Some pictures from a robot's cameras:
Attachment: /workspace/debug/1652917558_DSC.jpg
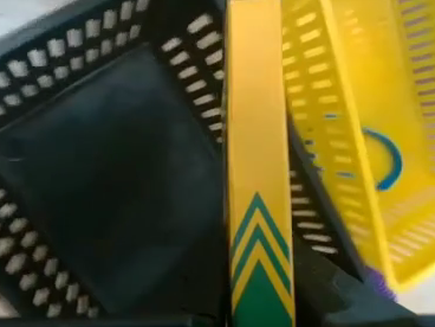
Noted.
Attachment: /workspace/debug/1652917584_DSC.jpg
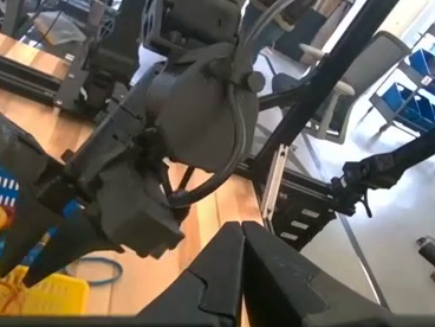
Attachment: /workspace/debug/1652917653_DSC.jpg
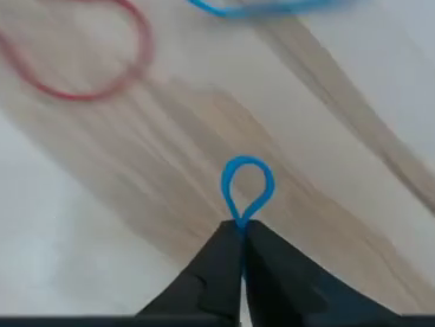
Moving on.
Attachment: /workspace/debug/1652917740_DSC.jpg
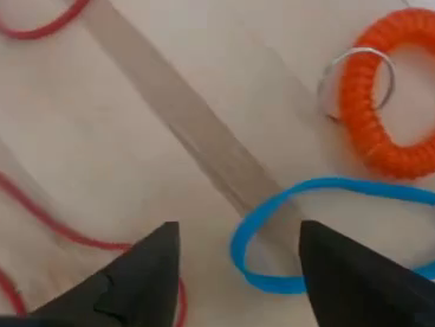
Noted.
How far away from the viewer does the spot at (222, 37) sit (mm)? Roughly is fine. 129 mm
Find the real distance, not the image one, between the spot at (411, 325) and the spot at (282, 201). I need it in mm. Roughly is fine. 68 mm
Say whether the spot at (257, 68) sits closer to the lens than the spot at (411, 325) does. no
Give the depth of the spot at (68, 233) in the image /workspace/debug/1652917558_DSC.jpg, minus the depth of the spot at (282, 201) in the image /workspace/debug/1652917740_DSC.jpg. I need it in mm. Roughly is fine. 37 mm
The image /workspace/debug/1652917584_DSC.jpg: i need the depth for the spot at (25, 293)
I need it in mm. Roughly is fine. 378 mm
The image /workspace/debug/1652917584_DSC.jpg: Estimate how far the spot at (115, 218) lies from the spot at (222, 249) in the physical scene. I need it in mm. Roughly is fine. 179 mm
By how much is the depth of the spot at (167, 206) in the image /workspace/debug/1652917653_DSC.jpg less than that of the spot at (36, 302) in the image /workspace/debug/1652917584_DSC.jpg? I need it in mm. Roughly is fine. 238 mm
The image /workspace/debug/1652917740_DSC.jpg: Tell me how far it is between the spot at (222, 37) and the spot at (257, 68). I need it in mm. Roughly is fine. 15 mm
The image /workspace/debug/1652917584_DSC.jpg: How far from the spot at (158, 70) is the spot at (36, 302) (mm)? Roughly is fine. 274 mm
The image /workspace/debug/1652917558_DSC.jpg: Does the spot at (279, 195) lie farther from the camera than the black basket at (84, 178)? no
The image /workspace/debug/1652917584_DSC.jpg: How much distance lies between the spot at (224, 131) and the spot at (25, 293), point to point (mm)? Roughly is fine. 286 mm
